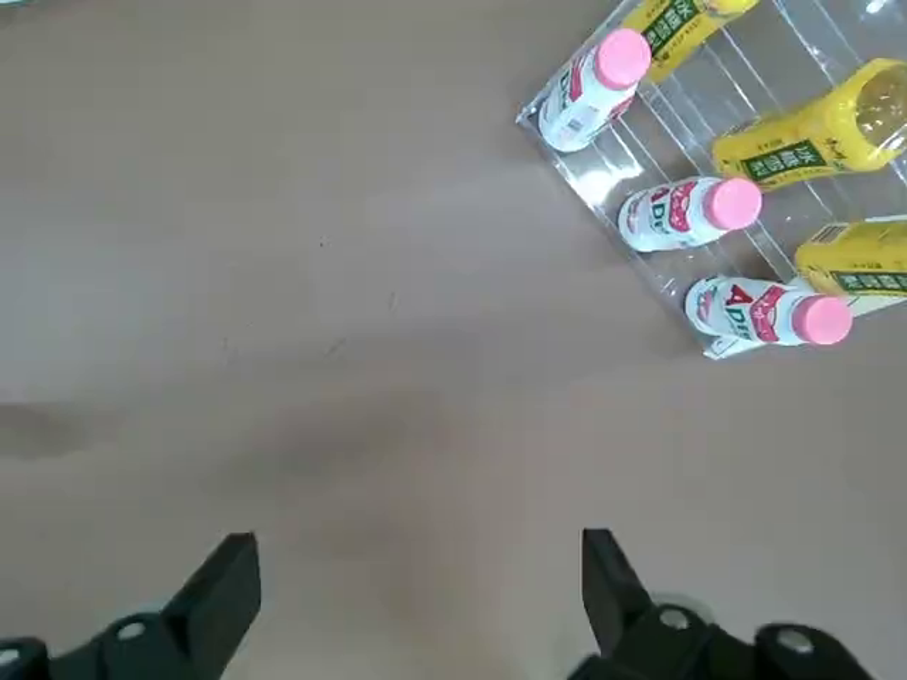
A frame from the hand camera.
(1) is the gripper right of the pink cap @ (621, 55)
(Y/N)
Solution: N
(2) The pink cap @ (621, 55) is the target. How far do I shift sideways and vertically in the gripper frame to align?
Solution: right 5 in, then up 9 in
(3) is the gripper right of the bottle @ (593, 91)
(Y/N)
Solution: N
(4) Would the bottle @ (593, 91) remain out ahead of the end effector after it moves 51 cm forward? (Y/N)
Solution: N
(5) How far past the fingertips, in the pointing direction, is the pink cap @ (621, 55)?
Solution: 11 in
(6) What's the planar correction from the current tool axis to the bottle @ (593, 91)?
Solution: right 5 in, then up 9 in
